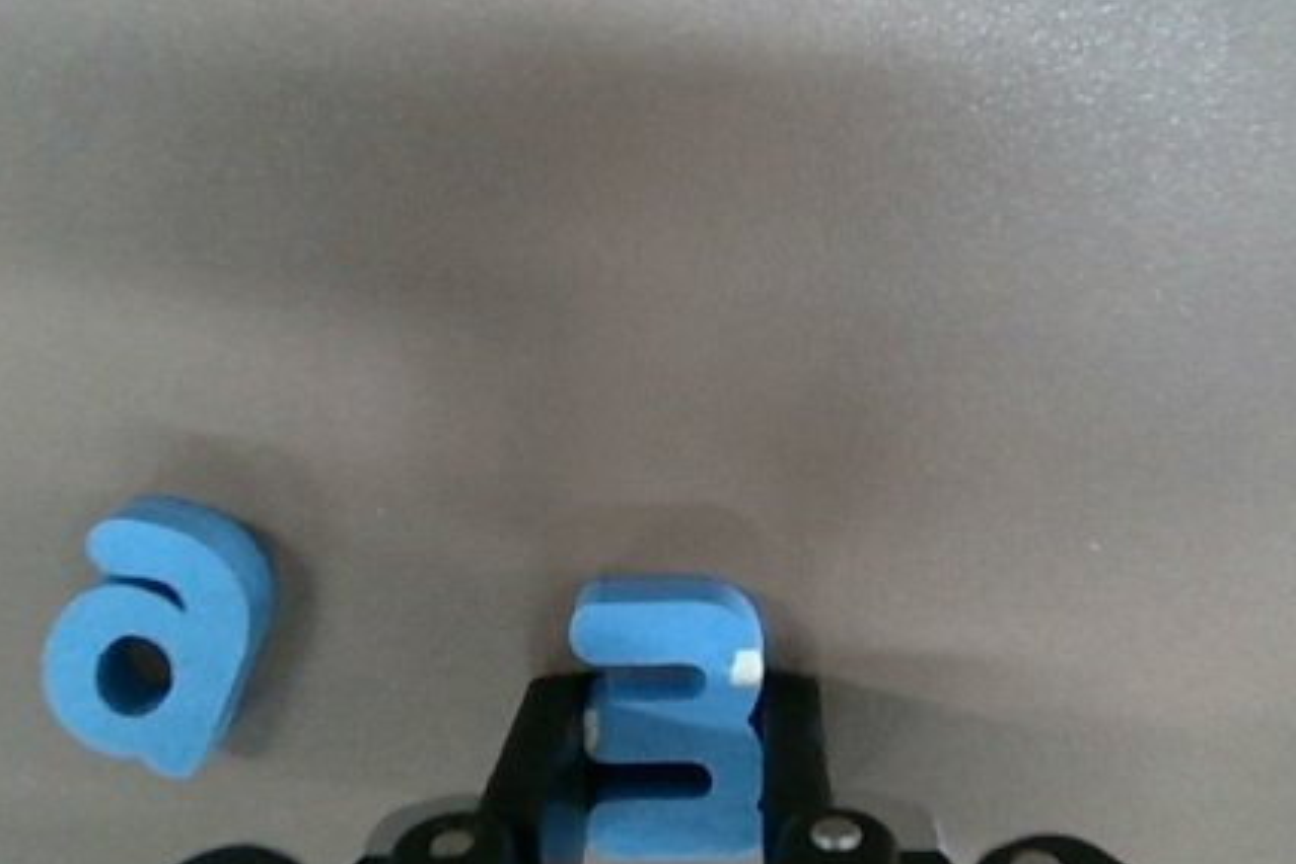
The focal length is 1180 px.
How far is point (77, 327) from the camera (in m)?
0.14
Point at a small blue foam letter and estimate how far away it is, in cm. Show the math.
Pixel: (150, 655)
Opposite edges: (112, 753), (206, 508)
Apparent size = √((206 − 112)² + (753 − 508)²) = 262 px
Actual size ≈ 3.4 cm
Distance from the camera = focal length × actual size / apparent size = 1180 × 3.4 / 262 = 15.3 cm
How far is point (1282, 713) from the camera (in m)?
0.15
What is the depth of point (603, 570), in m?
0.15
